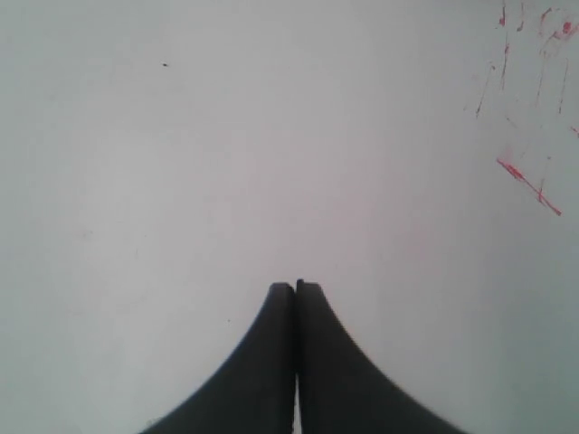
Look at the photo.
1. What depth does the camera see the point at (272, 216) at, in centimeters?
approx. 26.4cm
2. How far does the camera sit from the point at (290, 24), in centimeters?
approx. 27.5cm
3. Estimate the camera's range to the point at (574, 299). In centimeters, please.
approx. 27.0cm
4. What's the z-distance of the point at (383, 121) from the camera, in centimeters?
approx. 27.3cm
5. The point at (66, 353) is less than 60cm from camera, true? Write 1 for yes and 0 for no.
1
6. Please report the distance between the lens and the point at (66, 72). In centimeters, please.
approx. 26.6cm
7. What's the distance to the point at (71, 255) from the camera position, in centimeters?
approx. 25.6cm
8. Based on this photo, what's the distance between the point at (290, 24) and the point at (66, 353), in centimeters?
approx. 23.2cm
